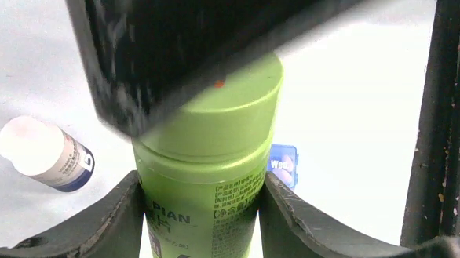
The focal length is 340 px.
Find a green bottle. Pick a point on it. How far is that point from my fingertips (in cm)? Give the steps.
Where the fingertips would meet: pixel (205, 180), depth ≈ 14.9 cm
Green bottle: pixel (212, 175), depth ≈ 10.1 cm
Ahead = object depth − fingertip depth = 10.1 − 14.9 = -4.8 cm
Right of the fingertips ≈ 0.2 cm
Down from the fingertips ≈ -0.8 cm
Distance = √(ahead² + right² + down²) = √((-4.8)² + 0.2² + (-0.8)²) = 4.9 cm
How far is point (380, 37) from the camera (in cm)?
35.2
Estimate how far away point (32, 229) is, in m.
0.333
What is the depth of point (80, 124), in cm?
37.6
